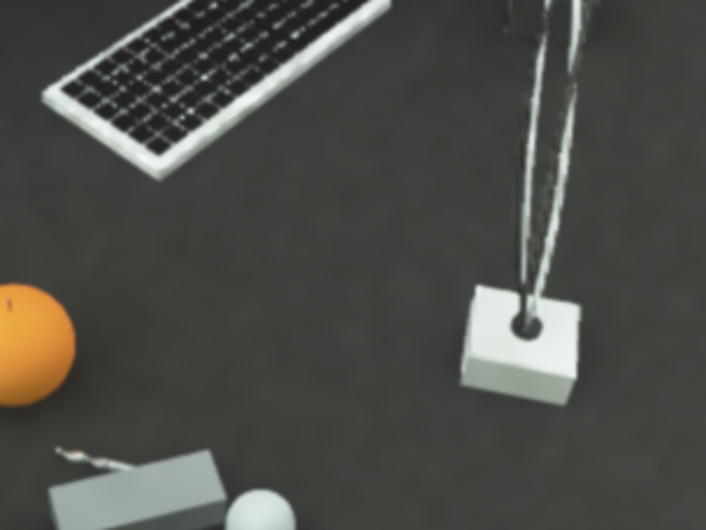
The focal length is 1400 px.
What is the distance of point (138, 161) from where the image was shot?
1088 mm

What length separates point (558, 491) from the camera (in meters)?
0.94

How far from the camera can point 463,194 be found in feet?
3.66

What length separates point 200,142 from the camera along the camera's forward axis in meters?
1.11

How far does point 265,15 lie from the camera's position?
120.8cm

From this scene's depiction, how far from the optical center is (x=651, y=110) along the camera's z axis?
47.51 inches

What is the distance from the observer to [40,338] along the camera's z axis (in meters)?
0.89
